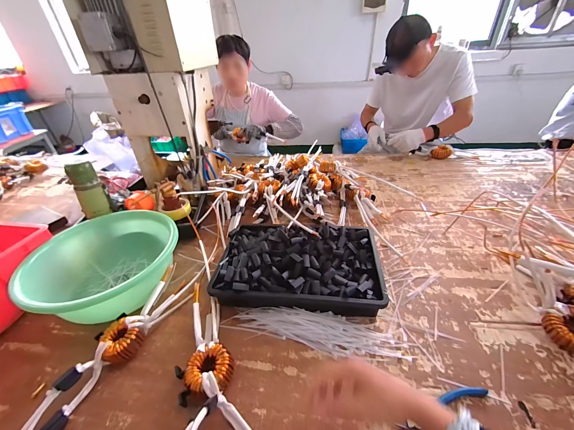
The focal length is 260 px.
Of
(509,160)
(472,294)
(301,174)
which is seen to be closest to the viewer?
(472,294)

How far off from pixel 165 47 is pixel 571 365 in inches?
43.69

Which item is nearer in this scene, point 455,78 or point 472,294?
point 472,294

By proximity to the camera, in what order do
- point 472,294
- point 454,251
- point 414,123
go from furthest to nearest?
point 414,123, point 454,251, point 472,294

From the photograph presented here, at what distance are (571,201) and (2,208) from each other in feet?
6.360

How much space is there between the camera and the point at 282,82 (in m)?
2.524

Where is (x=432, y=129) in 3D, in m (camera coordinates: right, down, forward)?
(0.612, -0.360, 1.074)

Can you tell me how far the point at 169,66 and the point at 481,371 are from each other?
99.7 cm

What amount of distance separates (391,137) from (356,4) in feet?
5.634

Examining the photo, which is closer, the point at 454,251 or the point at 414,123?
the point at 454,251

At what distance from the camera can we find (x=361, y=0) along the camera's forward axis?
2072 millimetres

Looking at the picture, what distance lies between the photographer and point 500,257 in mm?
630

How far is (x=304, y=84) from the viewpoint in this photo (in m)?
2.544

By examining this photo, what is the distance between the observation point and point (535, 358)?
17.43 inches

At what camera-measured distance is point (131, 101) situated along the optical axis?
790 mm

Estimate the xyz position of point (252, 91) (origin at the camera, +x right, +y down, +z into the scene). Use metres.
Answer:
(-0.178, -0.629, 1.301)

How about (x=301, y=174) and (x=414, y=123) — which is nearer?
(x=301, y=174)

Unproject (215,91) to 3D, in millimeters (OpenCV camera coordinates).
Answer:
(-376, -647, 1341)

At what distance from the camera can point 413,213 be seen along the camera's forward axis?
2.656 feet

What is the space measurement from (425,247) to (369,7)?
231.8 cm

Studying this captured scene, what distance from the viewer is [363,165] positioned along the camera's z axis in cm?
112.4

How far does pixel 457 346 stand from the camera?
46.5 cm

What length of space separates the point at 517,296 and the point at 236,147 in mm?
1287
